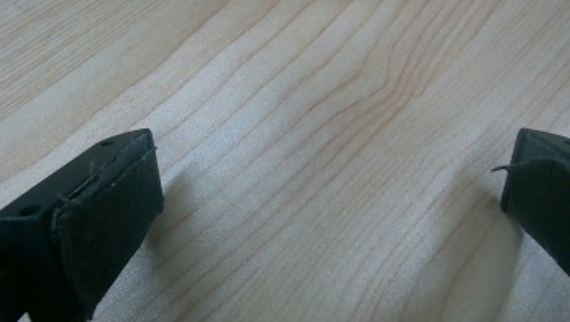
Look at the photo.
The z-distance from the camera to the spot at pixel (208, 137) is 4.3 inches.
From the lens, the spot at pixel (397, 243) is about 3.8 inches away.
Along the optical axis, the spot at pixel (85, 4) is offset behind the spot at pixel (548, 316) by 1.6 inches.
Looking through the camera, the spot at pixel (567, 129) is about 4.1 inches away.
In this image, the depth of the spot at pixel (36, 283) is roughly 2.3 inches.
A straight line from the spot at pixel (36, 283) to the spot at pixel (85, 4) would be 4.3 inches long.
